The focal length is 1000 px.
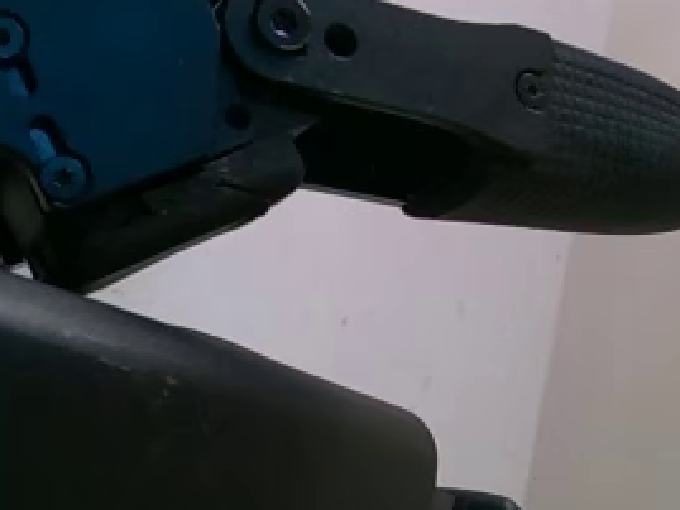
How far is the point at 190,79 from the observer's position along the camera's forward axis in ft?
0.29

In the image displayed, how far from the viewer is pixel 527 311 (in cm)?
61.6

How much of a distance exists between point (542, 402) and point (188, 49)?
654mm

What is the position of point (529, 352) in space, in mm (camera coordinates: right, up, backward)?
(119, -60, -628)

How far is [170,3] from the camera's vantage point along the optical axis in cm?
8.7

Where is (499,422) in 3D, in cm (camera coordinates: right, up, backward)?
(9.4, -9.8, -59.3)

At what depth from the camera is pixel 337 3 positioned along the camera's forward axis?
3.56 inches

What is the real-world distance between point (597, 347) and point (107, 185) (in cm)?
67.1

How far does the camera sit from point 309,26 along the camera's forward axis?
8.9cm

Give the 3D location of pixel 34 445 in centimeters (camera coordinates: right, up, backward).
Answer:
(-1.9, -1.2, -6.4)

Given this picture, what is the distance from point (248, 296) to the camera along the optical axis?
13.75 inches

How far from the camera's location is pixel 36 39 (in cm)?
8.2

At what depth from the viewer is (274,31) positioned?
0.285 ft

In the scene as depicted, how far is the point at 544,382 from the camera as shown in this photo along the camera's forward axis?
2.341 ft
